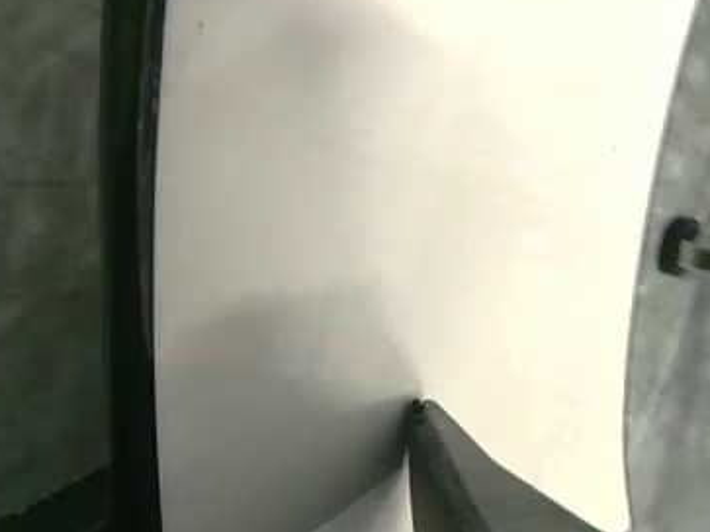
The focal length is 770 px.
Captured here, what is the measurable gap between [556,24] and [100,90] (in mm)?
111

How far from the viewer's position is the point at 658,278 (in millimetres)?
295

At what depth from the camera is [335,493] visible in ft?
0.46

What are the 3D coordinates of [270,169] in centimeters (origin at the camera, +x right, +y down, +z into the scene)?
(-1.3, -1.5, 12.2)

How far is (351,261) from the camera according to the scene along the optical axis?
5.42 inches

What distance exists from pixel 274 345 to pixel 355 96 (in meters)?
0.04

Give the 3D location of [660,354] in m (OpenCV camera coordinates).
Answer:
(0.126, 0.037, 0.315)

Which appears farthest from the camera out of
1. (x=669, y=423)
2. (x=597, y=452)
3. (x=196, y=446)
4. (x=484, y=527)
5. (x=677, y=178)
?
(x=669, y=423)

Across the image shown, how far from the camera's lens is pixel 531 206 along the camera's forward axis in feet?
0.61

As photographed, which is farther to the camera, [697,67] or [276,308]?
[697,67]

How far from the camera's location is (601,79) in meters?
0.20

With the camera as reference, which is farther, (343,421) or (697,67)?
(697,67)

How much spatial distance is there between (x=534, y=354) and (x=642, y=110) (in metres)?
0.08

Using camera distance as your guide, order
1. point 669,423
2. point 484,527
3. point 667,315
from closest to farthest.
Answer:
point 484,527, point 667,315, point 669,423

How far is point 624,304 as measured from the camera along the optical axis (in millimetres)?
257

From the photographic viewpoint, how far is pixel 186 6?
0.11 m

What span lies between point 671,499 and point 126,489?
1.129 feet

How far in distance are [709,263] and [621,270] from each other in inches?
2.25

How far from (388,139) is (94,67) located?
0.05 metres

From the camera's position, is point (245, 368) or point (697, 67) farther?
point (697, 67)

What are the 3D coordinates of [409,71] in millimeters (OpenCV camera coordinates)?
(10, -36, 144)

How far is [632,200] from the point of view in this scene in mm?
242

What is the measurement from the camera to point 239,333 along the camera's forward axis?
0.395ft
